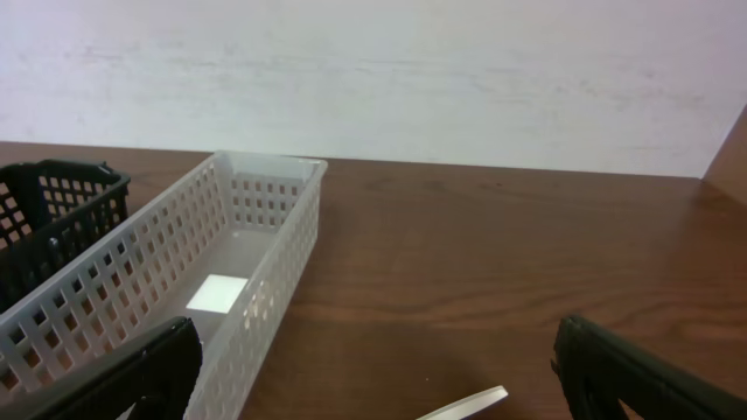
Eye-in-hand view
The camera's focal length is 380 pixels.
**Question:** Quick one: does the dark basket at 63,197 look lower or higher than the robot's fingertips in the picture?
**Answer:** The dark basket at 63,197 is higher in the picture.

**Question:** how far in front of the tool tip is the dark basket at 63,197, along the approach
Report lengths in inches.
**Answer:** Close to 10.2 in.

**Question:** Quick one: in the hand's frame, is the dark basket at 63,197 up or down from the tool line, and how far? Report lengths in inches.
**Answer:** You'd move 2.8 in down.

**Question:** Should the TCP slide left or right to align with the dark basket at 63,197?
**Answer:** For the dark basket at 63,197, it's left.

